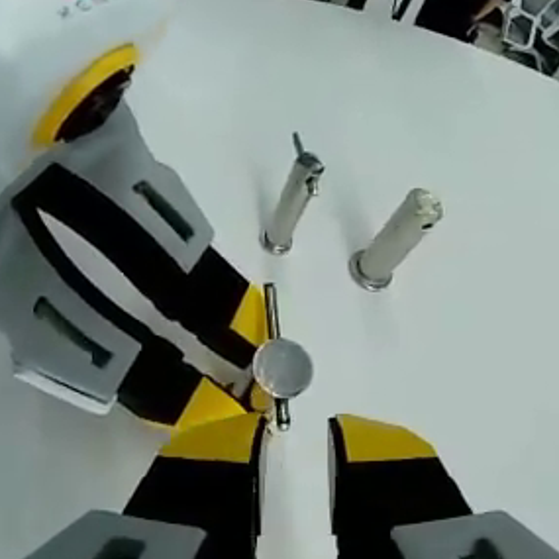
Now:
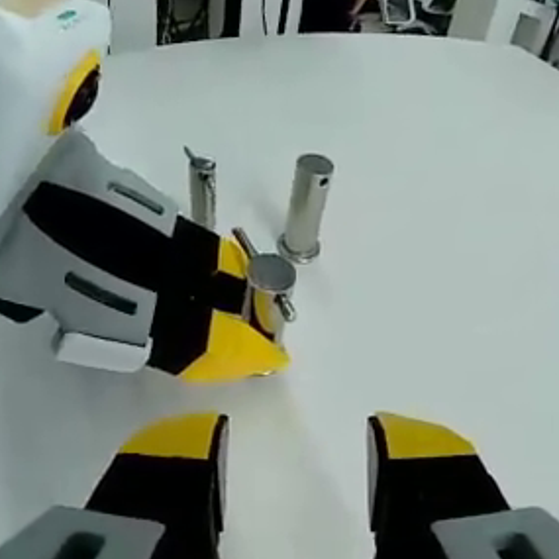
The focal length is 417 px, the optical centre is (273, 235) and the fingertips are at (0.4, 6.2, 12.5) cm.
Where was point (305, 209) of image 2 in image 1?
[395, 240]
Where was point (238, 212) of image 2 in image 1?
[321, 225]
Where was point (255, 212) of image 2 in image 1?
[340, 227]
